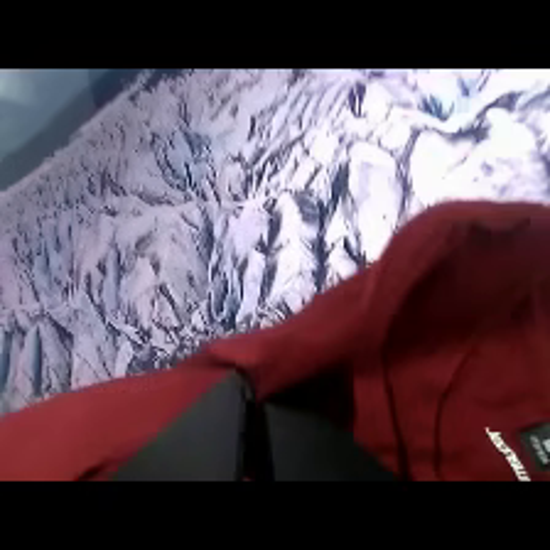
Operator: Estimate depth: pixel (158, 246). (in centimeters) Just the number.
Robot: 40.1
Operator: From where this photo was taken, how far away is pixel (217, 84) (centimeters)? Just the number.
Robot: 41.4
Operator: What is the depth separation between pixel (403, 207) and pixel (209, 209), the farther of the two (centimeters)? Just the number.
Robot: 8.4
